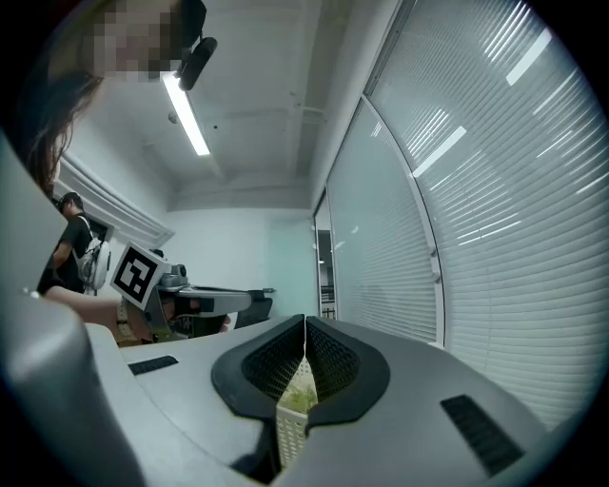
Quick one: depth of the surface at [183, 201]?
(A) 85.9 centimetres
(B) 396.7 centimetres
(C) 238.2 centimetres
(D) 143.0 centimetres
C
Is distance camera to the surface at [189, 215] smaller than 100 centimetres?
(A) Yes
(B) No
B
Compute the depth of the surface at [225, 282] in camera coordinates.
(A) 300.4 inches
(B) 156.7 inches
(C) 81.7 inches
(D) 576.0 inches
C
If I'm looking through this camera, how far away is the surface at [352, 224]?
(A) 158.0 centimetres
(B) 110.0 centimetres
B
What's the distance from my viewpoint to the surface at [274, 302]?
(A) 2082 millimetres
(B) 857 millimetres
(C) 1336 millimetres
A
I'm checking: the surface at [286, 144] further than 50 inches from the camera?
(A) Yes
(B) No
A
